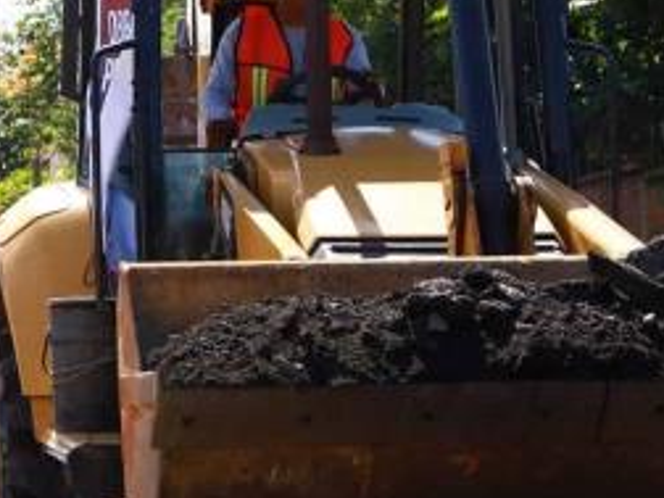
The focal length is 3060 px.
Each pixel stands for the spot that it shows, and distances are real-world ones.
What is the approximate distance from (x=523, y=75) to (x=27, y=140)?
71.5 metres

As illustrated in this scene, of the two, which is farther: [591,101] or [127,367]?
[591,101]

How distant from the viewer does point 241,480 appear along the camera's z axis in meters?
7.66

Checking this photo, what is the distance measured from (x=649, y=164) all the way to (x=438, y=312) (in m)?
30.8

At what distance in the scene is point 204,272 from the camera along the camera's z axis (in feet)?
26.4

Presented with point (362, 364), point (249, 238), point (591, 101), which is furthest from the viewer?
point (591, 101)

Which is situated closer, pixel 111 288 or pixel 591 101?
pixel 111 288

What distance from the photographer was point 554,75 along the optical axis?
392 inches

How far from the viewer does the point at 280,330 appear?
768 centimetres

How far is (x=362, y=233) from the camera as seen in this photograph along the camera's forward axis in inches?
353

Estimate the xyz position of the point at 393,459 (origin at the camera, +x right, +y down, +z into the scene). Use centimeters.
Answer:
(15, 53, 767)

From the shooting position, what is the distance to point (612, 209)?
1005 centimetres

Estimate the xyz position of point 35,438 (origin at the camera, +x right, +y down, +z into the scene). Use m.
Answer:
(-0.97, 0.62, 10.16)

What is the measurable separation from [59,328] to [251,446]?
5.28 ft

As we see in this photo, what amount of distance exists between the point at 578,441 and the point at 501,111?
7.85ft

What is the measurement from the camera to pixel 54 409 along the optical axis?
9201 millimetres

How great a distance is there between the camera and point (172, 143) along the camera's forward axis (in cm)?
1006

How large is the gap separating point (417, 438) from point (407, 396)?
0.12 meters

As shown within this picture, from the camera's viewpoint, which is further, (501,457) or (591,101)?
(591,101)

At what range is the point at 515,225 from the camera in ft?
30.2

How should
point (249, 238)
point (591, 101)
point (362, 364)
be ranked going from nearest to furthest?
point (362, 364)
point (249, 238)
point (591, 101)

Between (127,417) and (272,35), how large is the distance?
2312 millimetres

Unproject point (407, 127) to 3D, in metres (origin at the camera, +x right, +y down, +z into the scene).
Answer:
(0.23, -0.38, 9.53)
